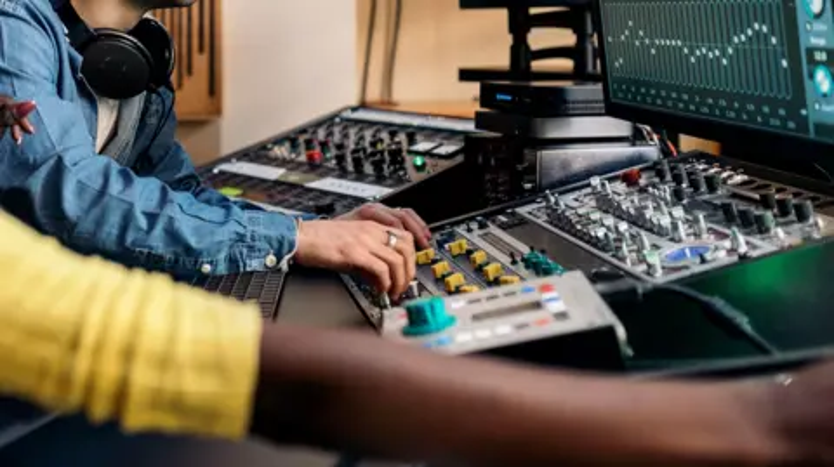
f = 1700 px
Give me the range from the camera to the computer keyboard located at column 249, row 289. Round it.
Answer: about 2.3 m
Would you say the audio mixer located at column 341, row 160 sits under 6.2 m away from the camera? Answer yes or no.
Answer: yes
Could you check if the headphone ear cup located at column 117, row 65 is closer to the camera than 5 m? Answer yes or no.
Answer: yes
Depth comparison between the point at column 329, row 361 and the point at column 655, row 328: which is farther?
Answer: the point at column 655, row 328
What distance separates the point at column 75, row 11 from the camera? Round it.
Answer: about 2.5 m
